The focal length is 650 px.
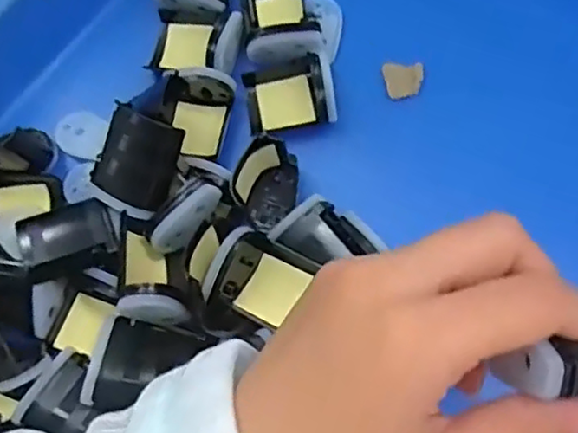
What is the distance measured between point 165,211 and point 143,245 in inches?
0.95

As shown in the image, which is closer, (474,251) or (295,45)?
(474,251)

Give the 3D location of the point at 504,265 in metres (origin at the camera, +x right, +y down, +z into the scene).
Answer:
(0.057, 0.013, 0.171)

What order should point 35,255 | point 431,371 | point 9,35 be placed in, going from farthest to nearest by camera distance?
point 9,35 > point 35,255 > point 431,371

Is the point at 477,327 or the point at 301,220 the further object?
the point at 301,220

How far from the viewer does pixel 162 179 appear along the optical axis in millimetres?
270

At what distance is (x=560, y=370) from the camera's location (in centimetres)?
15.8

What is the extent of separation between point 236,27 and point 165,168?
0.08m

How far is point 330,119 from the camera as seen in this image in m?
0.29

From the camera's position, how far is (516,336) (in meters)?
0.16

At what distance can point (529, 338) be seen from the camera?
0.16 metres

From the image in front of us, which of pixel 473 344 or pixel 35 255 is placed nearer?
pixel 473 344

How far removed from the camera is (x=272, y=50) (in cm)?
30.7

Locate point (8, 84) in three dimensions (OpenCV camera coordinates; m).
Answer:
(-0.132, -0.063, 0.316)

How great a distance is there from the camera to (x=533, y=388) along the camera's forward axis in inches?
6.34

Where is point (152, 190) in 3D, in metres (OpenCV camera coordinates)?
(-0.056, -0.010, 0.271)

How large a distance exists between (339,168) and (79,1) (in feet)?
0.49

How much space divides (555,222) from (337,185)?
105 millimetres

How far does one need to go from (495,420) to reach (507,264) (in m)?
0.04

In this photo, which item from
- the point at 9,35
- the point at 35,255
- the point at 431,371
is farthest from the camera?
the point at 9,35

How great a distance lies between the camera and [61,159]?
1.026ft

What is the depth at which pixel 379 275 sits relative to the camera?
0.17 metres

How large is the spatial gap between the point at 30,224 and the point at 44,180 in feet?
0.10
